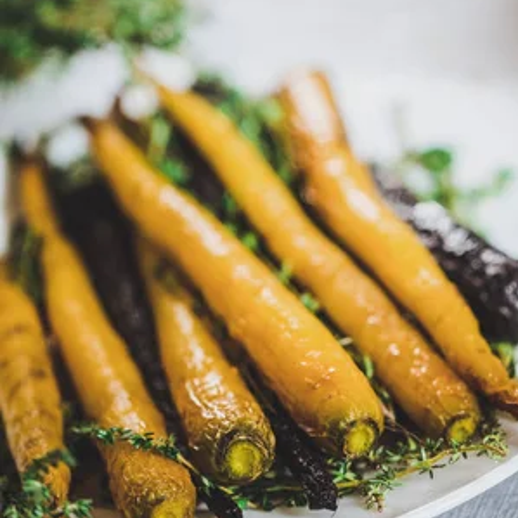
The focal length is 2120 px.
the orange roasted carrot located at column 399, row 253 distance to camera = 60 cm.
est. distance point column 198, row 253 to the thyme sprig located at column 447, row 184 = 9 cm.
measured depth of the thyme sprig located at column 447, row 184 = 66 cm.
